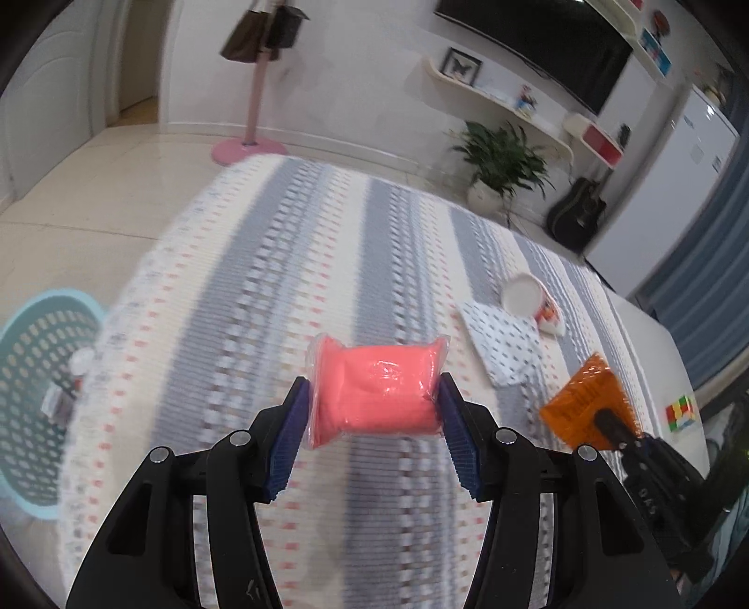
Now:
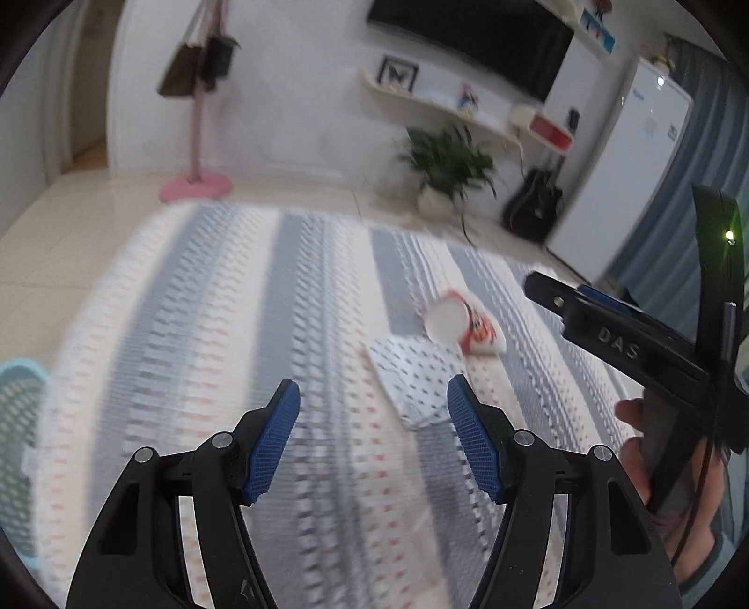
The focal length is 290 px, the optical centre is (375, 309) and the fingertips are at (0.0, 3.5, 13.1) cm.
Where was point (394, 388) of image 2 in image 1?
[482, 347]
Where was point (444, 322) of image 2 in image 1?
[519, 298]
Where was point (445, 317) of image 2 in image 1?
[521, 294]
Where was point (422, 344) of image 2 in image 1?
[504, 313]
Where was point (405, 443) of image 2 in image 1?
[488, 398]
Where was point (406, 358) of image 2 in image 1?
[489, 324]
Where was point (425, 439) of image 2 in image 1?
[503, 397]
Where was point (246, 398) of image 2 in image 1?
[352, 340]
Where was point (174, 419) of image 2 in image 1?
[274, 357]
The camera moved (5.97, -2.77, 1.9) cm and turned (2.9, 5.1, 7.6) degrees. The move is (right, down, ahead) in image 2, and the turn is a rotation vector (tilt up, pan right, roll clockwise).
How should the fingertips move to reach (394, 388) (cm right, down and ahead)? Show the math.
Same point in image 1: (482, 347)
Lens distortion: too large to triangulate
Depth by eye ≈ 22.9 cm
Right of the camera ≈ 1.5 cm
Down from the camera ≈ 6.4 cm
Offset = (right, down, depth) - fingertips = (1.5, 6.4, 22.9) - (0.0, 3.5, 13.1) = (1.5, 2.9, 9.8) cm
Between the fingers? no
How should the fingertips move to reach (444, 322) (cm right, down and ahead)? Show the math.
Same point in image 1: (519, 298)
Lens distortion: too large to triangulate
Depth by eye ≈ 27.6 cm
Right of the camera = (x - centre x) × depth / focal length = (444 - 375) × 27.6 / 290 = 6.6 cm
Down from the camera = (y - centre y) × depth / focal length = (322 - 309) × 27.6 / 290 = 1.2 cm
Offset = (right, down, depth) - fingertips = (6.6, 1.2, 27.6) - (0.0, 3.5, 13.1) = (6.6, -2.3, 14.5) cm
Between the fingers? no
